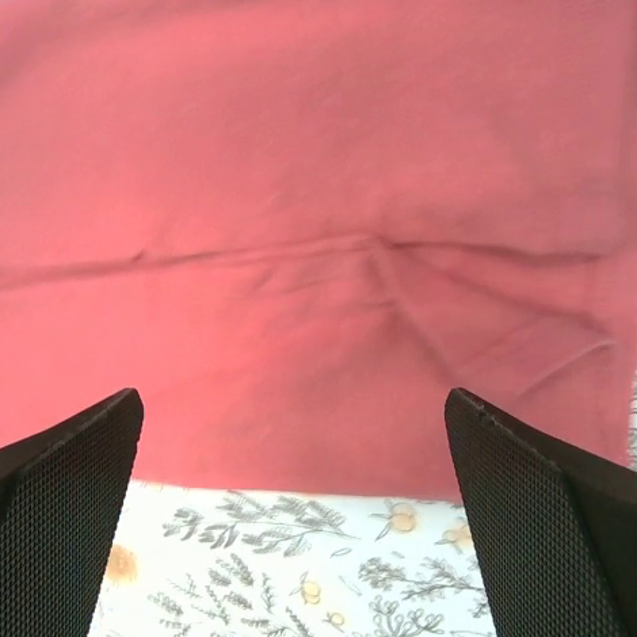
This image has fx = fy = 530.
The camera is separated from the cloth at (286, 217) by 9 inches.
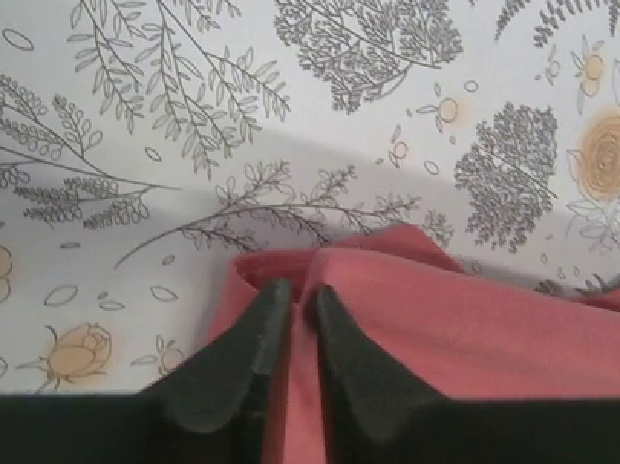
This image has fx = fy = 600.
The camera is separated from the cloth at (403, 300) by 7 inches.
